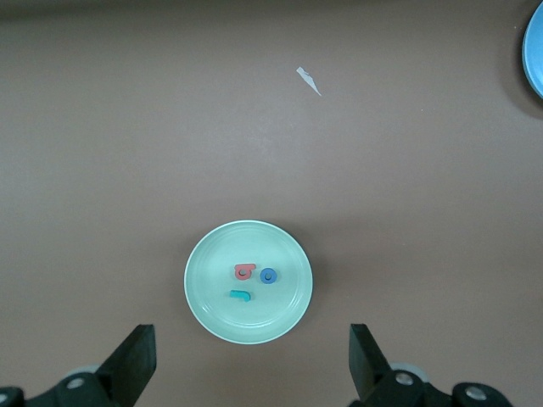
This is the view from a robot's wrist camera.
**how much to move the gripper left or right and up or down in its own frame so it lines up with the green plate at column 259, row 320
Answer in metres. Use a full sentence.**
The sideways and vertical offset from the gripper's axis to the green plate at column 259, row 320 is 0.014 metres to the left and 0.152 metres down.

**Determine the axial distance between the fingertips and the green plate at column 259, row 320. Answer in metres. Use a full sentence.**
The forward offset of the green plate at column 259, row 320 from the gripper's fingertips along the tool axis is 0.354 metres.

